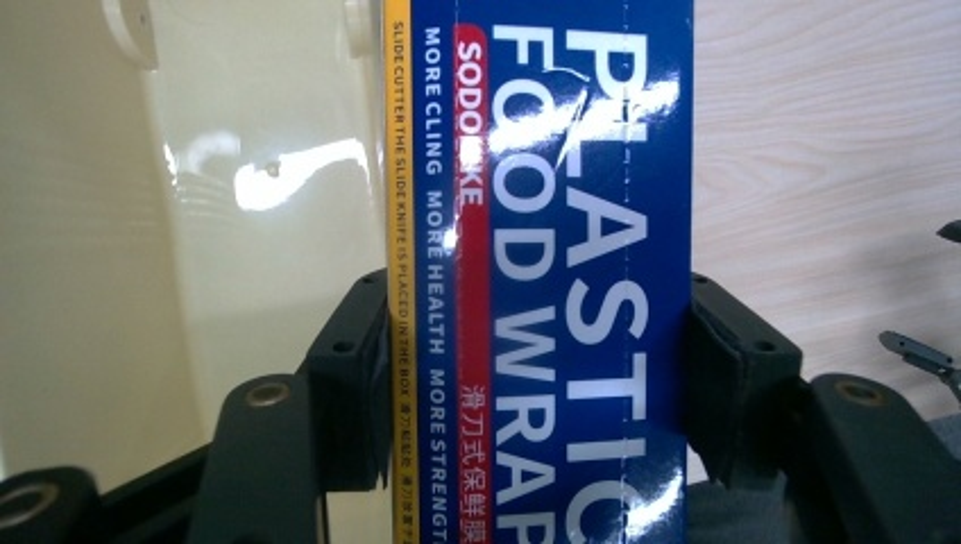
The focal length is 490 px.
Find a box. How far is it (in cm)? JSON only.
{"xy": [538, 87], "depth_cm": 8.2}
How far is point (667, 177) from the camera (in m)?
0.086
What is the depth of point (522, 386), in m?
0.084
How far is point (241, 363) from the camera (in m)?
0.338
